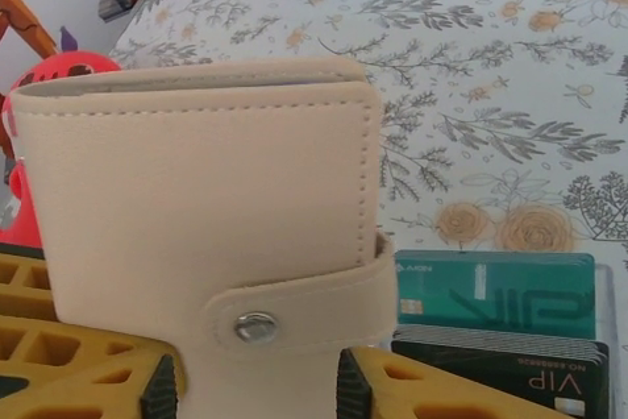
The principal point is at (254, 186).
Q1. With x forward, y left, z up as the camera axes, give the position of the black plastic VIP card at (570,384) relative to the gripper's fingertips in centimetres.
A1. [12.6, -13.5, -5.0]

